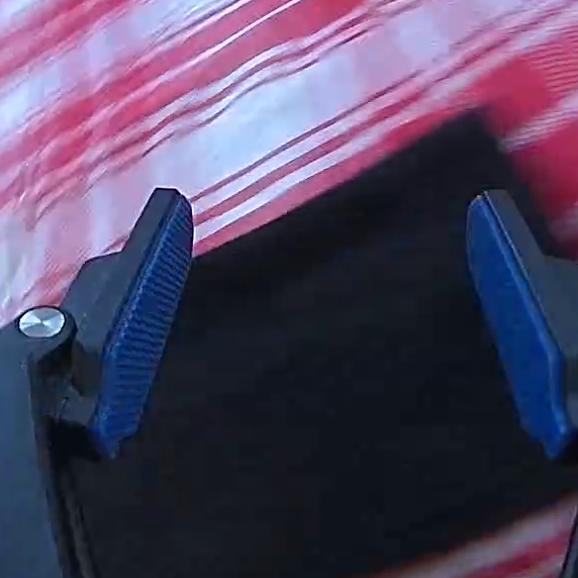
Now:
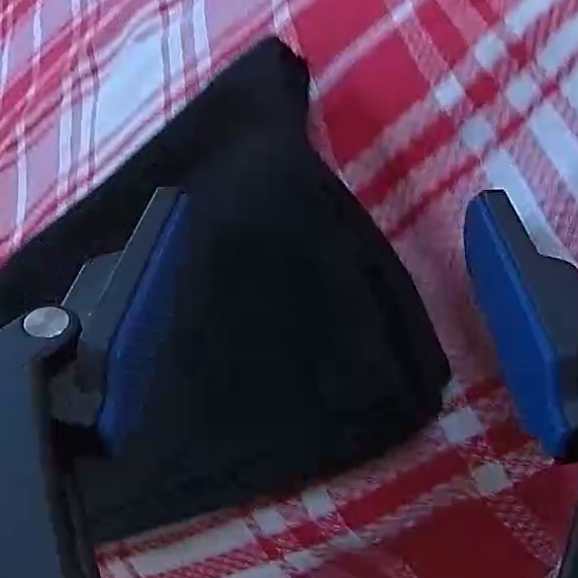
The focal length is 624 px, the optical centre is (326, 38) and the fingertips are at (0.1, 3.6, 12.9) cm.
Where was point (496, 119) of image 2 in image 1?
out of view
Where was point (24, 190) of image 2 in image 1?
[101, 224]
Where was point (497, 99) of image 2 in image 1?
out of view
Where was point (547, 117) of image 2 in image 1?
out of view
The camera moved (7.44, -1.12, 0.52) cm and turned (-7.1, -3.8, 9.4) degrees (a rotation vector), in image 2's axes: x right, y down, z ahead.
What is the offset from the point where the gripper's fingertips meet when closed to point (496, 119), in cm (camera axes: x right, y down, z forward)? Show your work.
Same point in image 1: out of view, so can't triangulate
Estimated depth: about 14.3 cm
Right of the camera = (x - centre x) * depth / focal length = (496 - 326) * 14.3 / 624 = 3.9 cm
Down from the camera = (y - centre y) * depth / focal length = (119 - 38) * 14.3 / 624 = 1.9 cm
From the fingertips = (right, down, depth) - fingertips = (3.9, 1.9, 14.3) - (0.1, 3.6, 12.9) = (3.8, -1.7, 1.4) cm
Between the fingers? no
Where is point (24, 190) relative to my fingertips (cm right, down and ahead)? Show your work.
Same point in image 1: (101, 224)
Lens distortion: too large to triangulate
Estimated depth: about 27.4 cm
Right of the camera: about -14.8 cm
Down from the camera: about 7.5 cm
From the fingertips = (right, down, depth) - fingertips = (-14.8, 7.5, 27.4) - (0.1, 3.6, 12.9) = (-14.9, 3.9, 14.5) cm
Between the fingers? no
